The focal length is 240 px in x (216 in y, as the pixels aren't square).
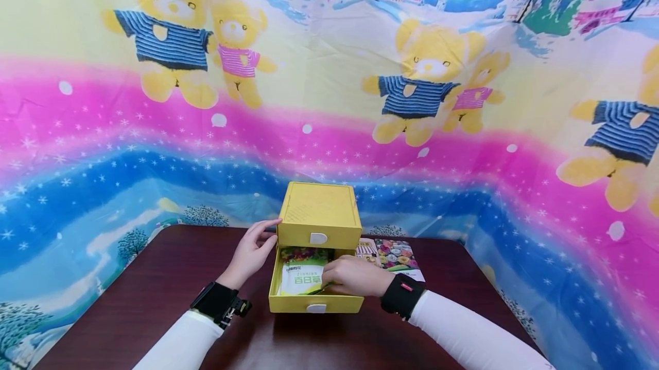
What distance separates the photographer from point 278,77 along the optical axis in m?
0.565

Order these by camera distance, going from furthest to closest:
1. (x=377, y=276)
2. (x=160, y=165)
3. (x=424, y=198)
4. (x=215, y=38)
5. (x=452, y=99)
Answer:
(x=424, y=198) → (x=160, y=165) → (x=452, y=99) → (x=215, y=38) → (x=377, y=276)

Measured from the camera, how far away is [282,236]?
547 millimetres

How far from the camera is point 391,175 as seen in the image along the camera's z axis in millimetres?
769

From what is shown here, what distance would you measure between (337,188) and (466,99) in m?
0.435

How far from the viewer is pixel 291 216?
0.554 m

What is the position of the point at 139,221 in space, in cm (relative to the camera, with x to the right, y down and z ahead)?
(-53.9, 11.5, 69.3)

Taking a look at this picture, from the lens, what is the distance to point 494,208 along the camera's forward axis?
75.6cm

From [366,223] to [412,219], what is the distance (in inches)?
6.34

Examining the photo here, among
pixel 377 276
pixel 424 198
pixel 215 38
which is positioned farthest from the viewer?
pixel 424 198

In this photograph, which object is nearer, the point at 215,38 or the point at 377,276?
the point at 377,276

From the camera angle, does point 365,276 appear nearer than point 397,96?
Yes

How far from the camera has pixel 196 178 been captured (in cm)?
69.9

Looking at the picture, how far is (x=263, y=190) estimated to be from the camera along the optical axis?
0.769m

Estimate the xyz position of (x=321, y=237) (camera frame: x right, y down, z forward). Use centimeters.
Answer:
(-1.7, 13.0, 53.9)

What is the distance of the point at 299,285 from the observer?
535 mm

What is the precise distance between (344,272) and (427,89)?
1.638 ft

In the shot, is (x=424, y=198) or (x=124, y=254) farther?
(x=424, y=198)

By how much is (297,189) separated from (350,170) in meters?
0.180

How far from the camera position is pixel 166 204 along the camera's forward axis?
765 mm

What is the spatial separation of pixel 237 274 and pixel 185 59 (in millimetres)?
555

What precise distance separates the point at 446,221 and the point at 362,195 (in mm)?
334

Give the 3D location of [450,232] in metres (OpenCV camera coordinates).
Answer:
(0.444, 0.193, 0.893)
